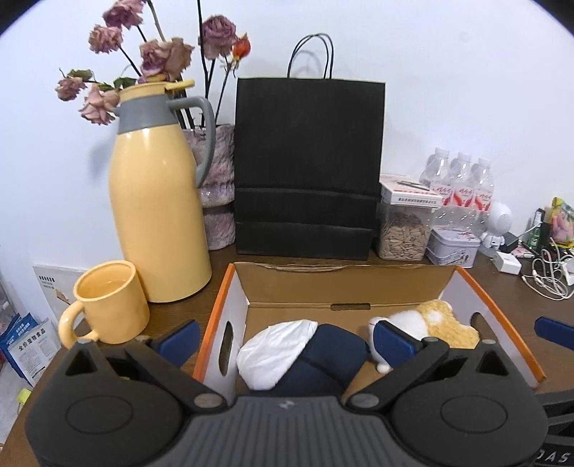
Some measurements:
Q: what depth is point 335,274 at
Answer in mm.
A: 344
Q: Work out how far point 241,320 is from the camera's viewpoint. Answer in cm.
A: 32
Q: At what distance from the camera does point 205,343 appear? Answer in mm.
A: 215
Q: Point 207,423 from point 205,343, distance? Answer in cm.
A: 18
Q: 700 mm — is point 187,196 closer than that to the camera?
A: Yes
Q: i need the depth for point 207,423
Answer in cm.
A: 5
